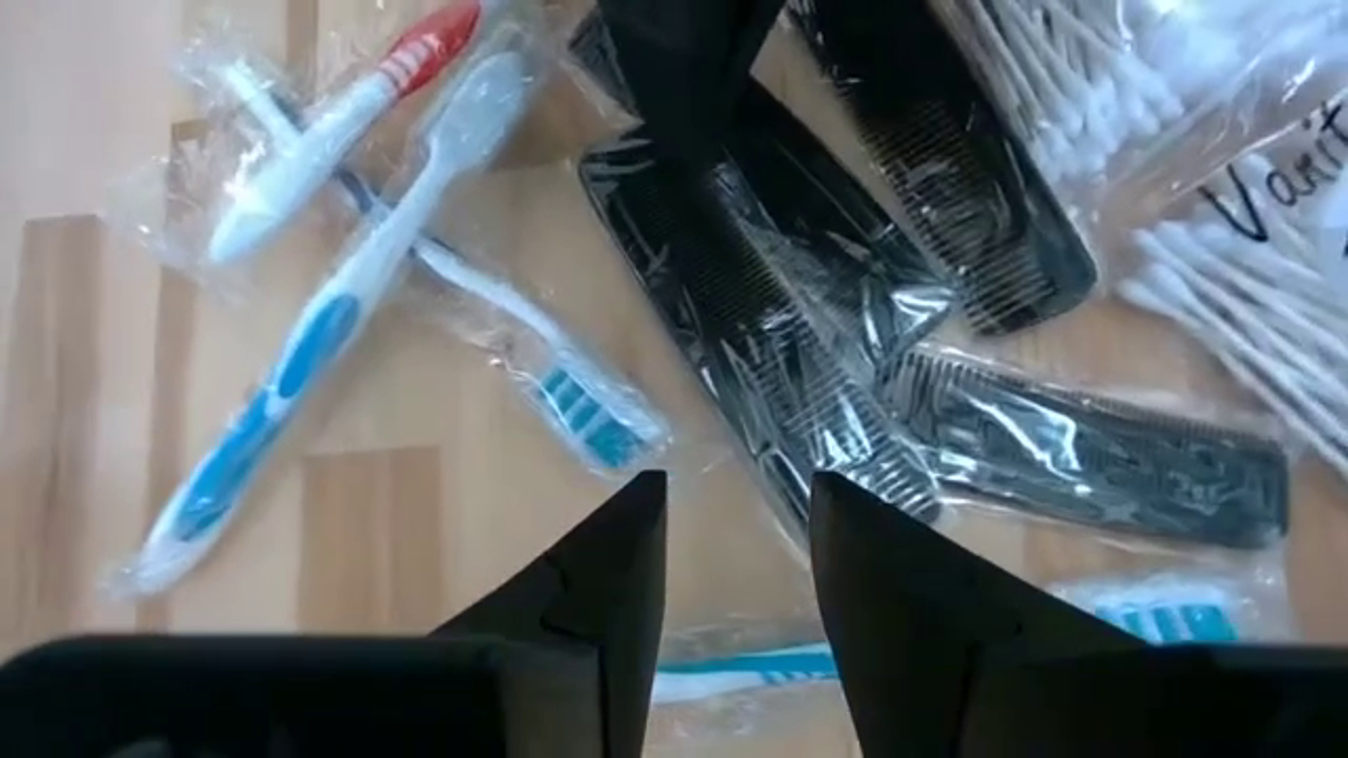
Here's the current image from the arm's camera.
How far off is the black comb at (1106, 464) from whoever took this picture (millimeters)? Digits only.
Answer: 156
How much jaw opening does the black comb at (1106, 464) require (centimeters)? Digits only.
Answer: 2.9
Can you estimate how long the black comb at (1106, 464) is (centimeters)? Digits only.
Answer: 8.8
